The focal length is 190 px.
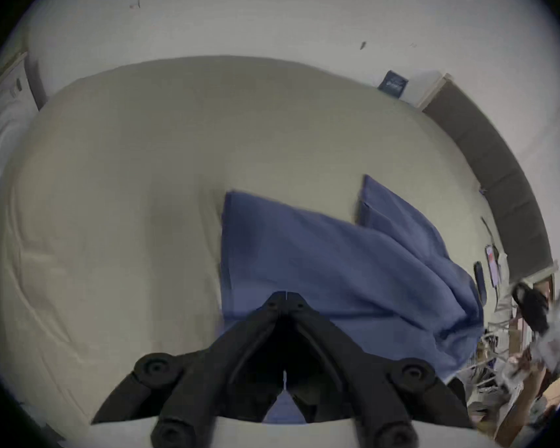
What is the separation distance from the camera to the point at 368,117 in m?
0.470

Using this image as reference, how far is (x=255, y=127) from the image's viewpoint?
0.317m

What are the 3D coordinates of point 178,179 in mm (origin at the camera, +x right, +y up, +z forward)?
(-146, 61, 237)

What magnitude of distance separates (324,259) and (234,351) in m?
0.185

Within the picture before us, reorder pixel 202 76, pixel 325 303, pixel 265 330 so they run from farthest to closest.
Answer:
pixel 202 76, pixel 325 303, pixel 265 330

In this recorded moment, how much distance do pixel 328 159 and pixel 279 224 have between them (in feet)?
0.578

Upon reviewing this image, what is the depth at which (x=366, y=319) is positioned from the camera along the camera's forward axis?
0.696 ft

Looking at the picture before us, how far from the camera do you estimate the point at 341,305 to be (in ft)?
0.694

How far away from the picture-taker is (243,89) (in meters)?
0.373

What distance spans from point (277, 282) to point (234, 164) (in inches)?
7.22

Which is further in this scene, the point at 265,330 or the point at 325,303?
the point at 325,303

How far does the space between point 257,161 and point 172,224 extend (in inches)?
6.27

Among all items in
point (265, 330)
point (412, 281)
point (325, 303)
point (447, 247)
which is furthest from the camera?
point (447, 247)

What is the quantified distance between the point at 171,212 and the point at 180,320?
13.4 centimetres

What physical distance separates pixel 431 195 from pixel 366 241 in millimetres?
328

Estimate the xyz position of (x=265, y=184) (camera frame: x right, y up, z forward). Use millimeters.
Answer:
(-22, 58, 269)

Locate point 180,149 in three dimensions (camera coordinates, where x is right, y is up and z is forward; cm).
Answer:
(-16.2, 11.9, 25.9)

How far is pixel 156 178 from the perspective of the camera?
0.753 ft

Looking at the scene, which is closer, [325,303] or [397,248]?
[325,303]

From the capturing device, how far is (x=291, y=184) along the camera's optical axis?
281 mm

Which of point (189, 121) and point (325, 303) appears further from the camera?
point (189, 121)

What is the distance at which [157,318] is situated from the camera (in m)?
0.166

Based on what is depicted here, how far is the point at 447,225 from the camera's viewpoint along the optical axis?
1.195ft
